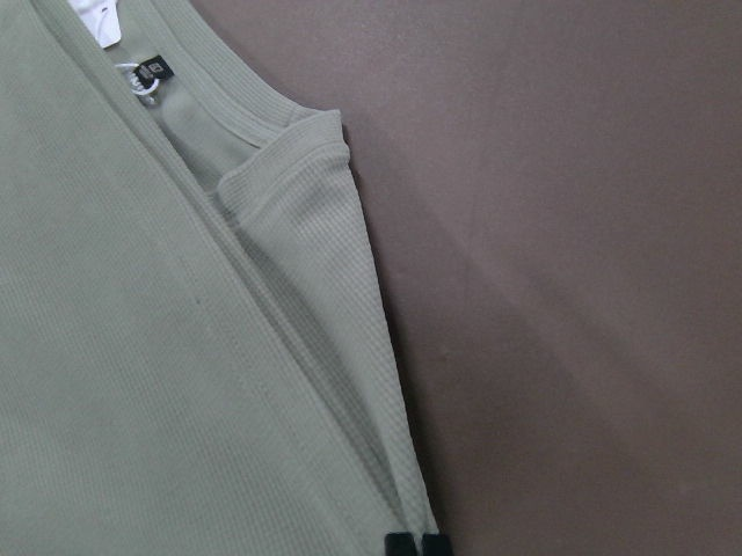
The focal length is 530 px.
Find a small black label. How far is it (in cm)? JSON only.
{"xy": [153, 68], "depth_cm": 24.7}
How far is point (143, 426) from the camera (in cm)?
21.8
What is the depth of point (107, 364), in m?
0.230
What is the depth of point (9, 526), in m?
0.224
